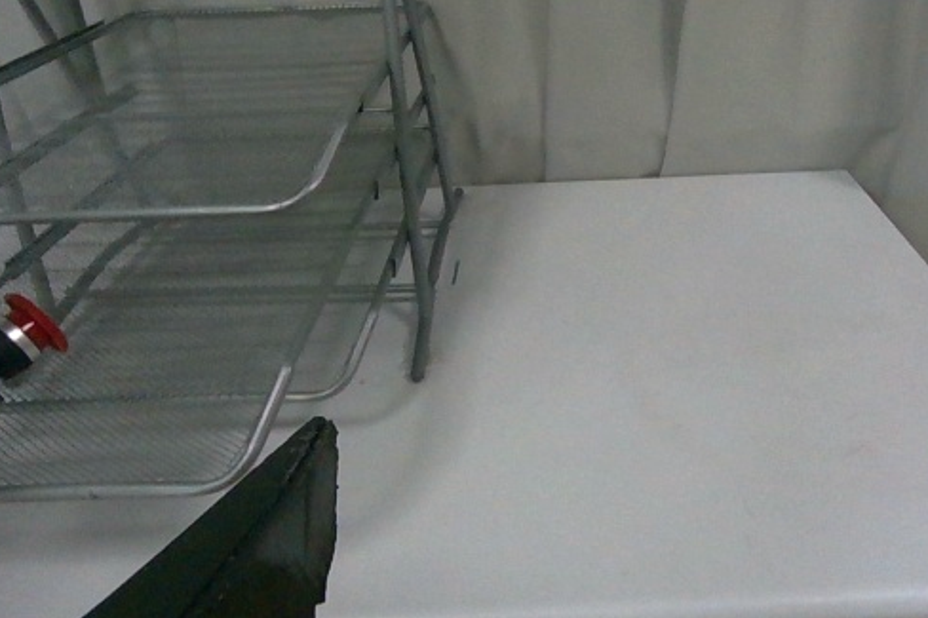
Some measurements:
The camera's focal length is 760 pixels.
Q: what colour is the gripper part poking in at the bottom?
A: black or very dark
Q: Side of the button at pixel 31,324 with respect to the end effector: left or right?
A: Left.
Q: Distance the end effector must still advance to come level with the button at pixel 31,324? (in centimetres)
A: 23.2 centimetres.
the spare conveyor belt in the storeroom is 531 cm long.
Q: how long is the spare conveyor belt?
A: the spare conveyor belt is 531 cm long.
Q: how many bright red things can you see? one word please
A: one
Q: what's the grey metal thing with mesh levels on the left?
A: it's a tiered wire mesh tray rack.
